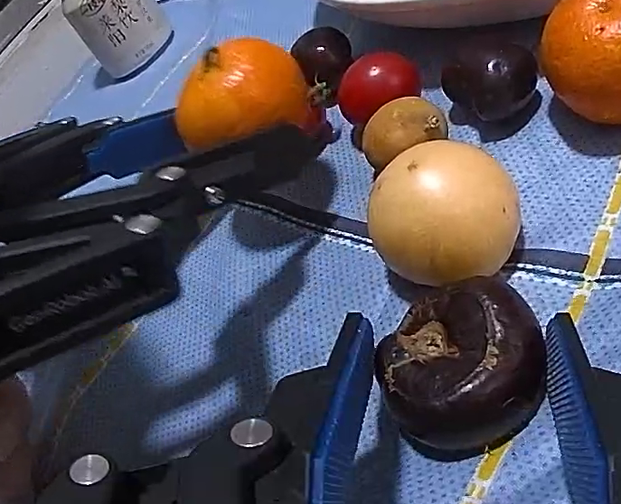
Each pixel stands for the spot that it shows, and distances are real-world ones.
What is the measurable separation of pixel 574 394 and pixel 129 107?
357 mm

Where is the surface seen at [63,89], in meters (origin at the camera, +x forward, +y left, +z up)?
(0.485, 0.246, 0.143)

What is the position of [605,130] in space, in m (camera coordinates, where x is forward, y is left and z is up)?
(0.154, -0.092, 0.038)

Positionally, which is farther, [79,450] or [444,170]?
[79,450]

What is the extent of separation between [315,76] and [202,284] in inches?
3.90

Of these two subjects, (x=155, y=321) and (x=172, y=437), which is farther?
(x=155, y=321)

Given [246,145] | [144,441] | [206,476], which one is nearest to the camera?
[206,476]

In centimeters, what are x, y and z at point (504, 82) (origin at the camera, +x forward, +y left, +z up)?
(16.3, -6.1, 5.4)

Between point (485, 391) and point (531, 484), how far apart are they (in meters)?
0.03

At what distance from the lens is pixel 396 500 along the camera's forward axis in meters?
0.13

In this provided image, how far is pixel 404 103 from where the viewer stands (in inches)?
6.98

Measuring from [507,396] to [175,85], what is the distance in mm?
306

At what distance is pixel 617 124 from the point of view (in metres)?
0.14

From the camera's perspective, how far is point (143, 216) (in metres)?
0.12

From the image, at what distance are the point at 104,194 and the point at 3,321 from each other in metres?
0.04

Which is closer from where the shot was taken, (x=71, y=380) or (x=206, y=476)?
(x=206, y=476)

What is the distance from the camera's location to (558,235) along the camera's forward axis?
14.5 cm

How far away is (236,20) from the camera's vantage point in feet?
1.14

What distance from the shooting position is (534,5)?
0.557ft

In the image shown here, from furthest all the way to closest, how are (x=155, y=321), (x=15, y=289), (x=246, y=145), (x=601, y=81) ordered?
(x=155, y=321) → (x=246, y=145) → (x=601, y=81) → (x=15, y=289)

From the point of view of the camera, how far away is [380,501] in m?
0.13

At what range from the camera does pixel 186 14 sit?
43.5 cm

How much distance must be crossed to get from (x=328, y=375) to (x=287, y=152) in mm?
84
